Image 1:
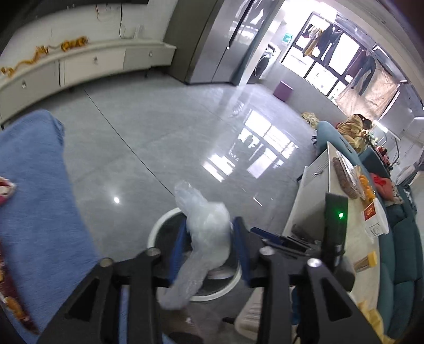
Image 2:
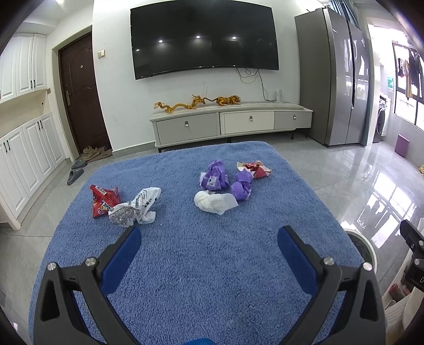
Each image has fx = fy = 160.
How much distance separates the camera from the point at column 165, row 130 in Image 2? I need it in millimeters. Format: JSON {"result_mm": 1394}
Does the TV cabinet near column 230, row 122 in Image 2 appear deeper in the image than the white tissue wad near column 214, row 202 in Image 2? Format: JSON {"result": true}
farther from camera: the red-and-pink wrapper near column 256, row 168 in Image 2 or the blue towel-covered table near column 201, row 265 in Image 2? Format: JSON {"result": "red-and-pink wrapper"}
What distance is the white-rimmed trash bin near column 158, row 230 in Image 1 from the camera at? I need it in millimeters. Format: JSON {"result_mm": 373}
